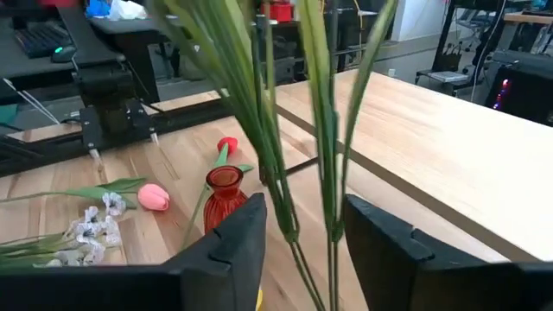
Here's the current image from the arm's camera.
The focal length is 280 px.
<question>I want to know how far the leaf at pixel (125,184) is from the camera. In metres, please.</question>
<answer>About 0.442 m</answer>
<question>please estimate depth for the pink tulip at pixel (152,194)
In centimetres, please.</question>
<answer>About 38.6 cm</answer>
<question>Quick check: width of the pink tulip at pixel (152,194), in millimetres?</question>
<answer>About 43 mm</answer>
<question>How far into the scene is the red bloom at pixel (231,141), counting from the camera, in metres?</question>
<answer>About 0.516 m</answer>
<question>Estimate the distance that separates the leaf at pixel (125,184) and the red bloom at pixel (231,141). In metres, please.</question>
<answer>About 0.186 m</answer>
